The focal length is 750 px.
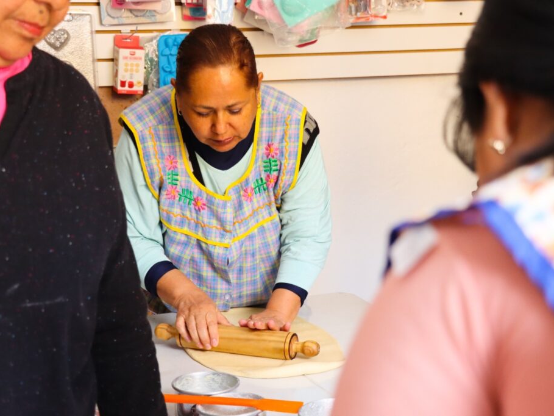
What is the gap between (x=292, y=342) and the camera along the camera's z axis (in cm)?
178

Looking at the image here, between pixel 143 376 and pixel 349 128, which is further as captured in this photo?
pixel 349 128

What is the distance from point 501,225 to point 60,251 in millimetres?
646

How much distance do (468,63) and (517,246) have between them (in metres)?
0.18

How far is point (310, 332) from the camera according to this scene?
198 centimetres

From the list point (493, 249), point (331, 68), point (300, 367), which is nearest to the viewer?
point (493, 249)

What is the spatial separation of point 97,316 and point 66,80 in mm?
348

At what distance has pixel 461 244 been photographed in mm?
591

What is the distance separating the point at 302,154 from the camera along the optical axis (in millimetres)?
2160

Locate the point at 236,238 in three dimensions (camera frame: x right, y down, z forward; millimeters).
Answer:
(-112, 84, 2093)

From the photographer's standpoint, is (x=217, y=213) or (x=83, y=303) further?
(x=217, y=213)

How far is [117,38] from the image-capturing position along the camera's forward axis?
256 centimetres

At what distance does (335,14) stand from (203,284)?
4.04 ft

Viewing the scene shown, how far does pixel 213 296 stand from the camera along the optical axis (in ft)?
6.97

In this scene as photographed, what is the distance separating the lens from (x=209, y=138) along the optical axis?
2.04 metres

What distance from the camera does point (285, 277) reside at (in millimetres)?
2080

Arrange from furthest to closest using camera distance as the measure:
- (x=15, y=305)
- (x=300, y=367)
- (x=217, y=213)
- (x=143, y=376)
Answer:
(x=217, y=213) > (x=300, y=367) > (x=143, y=376) > (x=15, y=305)

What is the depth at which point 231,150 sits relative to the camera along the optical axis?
2.11m

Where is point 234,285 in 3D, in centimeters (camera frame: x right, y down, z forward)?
(-12, 22, 214)

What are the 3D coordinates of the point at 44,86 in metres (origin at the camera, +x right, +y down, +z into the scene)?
(-0.32, -0.17, 1.05)

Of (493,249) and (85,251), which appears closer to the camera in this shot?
(493,249)

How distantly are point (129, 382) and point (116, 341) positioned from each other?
7cm

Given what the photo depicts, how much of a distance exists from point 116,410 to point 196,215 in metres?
0.95
